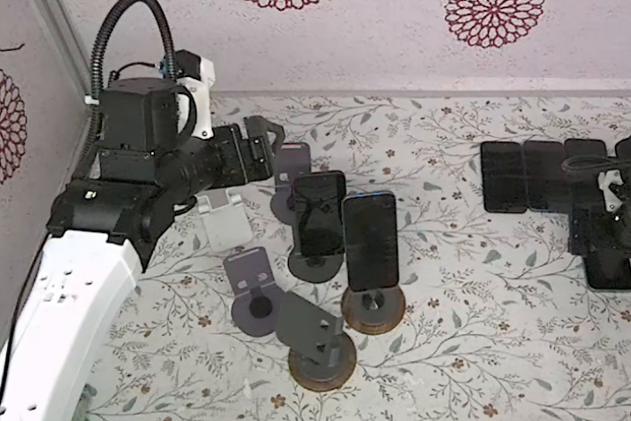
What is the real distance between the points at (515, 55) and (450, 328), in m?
0.54
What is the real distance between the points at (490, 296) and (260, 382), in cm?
35.0
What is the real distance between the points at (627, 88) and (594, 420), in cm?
66.6
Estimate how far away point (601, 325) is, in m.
0.95
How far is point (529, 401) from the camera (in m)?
0.88
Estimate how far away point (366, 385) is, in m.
0.90
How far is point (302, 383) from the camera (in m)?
0.90
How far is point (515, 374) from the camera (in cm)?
90.5
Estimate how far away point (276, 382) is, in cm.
90.1
